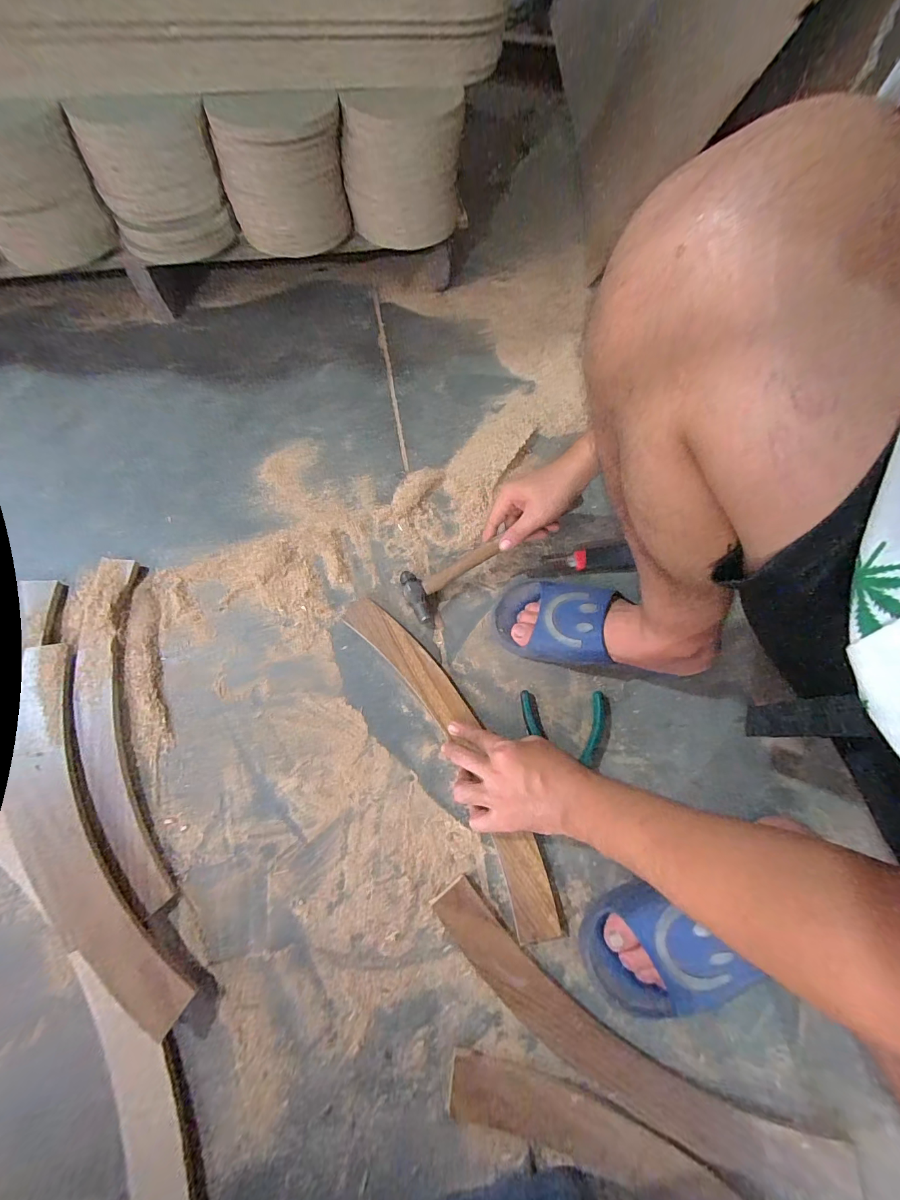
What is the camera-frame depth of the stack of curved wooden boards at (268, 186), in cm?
64.3
